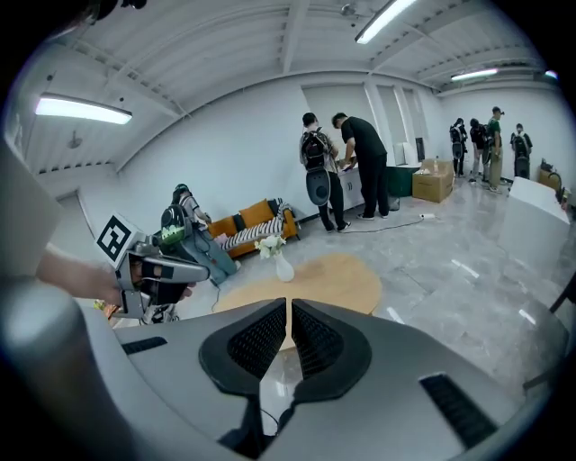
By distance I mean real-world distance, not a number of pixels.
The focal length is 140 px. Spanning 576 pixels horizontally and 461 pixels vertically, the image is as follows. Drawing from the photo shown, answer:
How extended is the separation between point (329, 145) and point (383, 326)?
5.671ft

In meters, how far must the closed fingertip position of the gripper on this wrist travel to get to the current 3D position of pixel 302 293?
0.647

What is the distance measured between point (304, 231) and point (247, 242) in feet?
3.181

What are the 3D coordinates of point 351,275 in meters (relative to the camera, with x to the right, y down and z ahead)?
(0.318, 0.239, 0.673)

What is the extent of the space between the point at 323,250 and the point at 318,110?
245.8 centimetres

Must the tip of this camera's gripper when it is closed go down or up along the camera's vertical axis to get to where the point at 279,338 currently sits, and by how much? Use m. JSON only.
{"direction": "down", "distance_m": 0.031}

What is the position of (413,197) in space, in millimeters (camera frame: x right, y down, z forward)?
(2339, -645, 2062)

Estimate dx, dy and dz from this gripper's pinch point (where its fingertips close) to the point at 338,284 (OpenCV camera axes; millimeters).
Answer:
(249, 224, 548)

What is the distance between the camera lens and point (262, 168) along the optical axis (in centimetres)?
215.6

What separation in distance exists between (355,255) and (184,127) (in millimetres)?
3234

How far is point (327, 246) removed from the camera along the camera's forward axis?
1748 millimetres

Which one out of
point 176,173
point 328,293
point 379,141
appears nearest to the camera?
point 328,293

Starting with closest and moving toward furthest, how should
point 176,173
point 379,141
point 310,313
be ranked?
point 310,313, point 379,141, point 176,173

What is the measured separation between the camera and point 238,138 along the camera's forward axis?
1896 mm

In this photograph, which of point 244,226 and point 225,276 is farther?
point 244,226

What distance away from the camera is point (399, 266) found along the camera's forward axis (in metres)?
1.050

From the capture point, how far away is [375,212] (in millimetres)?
2096

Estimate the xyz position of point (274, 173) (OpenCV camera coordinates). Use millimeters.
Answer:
(-301, -992, 2220)

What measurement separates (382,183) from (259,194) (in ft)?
6.388

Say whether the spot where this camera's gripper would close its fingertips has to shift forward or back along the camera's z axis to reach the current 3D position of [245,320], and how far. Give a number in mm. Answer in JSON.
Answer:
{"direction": "back", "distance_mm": 35}

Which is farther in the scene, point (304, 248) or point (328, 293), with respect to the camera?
point (304, 248)

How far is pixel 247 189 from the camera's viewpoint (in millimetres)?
2228

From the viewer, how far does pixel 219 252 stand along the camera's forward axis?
1.636 meters

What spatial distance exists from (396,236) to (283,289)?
1.496 metres

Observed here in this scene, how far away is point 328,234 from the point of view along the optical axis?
6.545 feet

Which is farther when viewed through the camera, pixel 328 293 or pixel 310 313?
pixel 328 293

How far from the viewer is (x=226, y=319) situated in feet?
0.235
